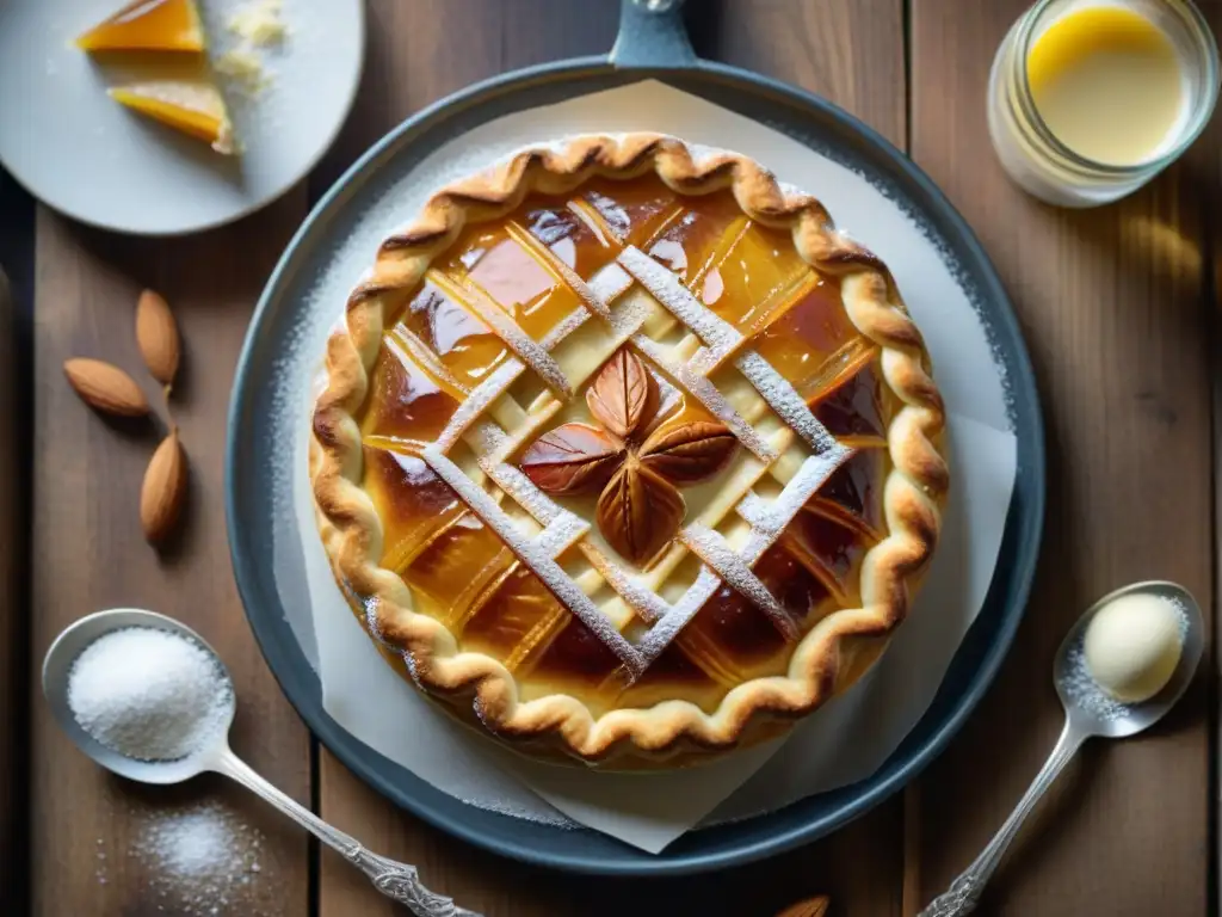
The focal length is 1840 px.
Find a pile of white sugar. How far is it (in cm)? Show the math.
Pixel: (149, 694)
Opposite edges: (68, 677), (230, 709)
Size in pixels = √((230 - 68)² + (709 - 677)²) = 165 px
Real size ≈ 3.8 cm
Depth = focal length × real size / size in pixels = 1840 × 3.8 / 165 = 42.4 cm
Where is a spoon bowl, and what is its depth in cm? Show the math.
Pixel: (92, 745)
Opposite edges: (62, 632), (202, 771)
Size in pixels = √((202 - 62)² + (771 - 632)²) = 197 px
Real size ≈ 4.6 cm
Depth = focal length × real size / size in pixels = 1840 × 4.6 / 197 = 43.0 cm
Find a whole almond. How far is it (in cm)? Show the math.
Pixel: (164, 490)
Opposite edges: (154, 543), (174, 429)
Size in pixels = √((174 - 154)² + (543 - 429)²) = 116 px
Real size ≈ 2.7 cm
Depth = focal length × real size / size in pixels = 1840 × 2.7 / 116 = 42.8 cm
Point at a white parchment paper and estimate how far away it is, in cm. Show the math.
Pixel: (837, 722)
Opposite edges: (470, 802), (893, 203)
Size in pixels = √((893 - 470)² + (802 - 203)²) = 733 px
Real size ≈ 16.6 cm
Depth = focal length × real size / size in pixels = 1840 × 16.6 / 733 = 41.7 cm
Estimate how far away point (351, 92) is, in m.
0.428
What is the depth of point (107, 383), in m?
0.430
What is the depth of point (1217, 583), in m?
0.439
